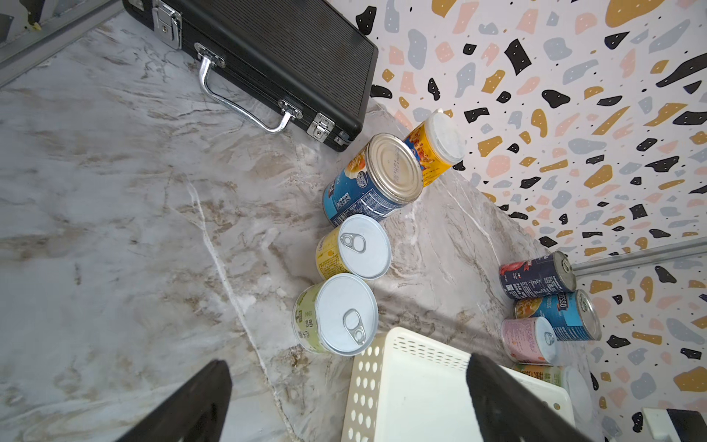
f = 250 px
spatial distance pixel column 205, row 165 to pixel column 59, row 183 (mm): 113
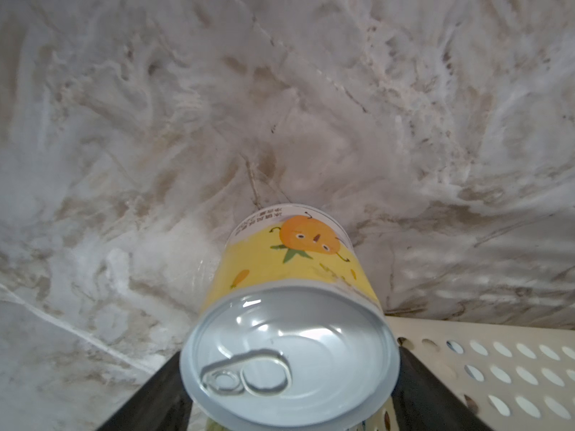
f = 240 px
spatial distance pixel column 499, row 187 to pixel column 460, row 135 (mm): 35
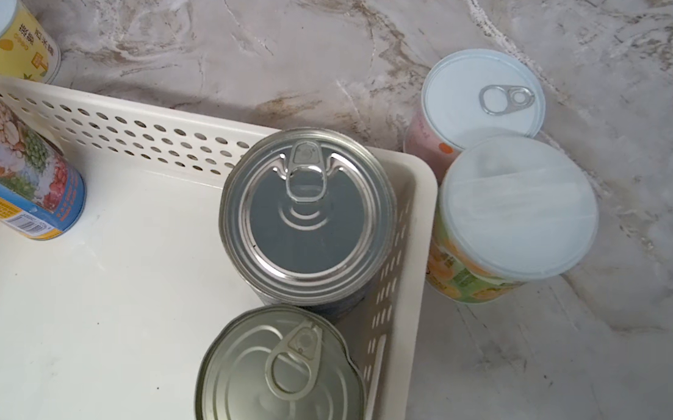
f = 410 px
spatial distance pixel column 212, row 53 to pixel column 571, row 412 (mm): 369
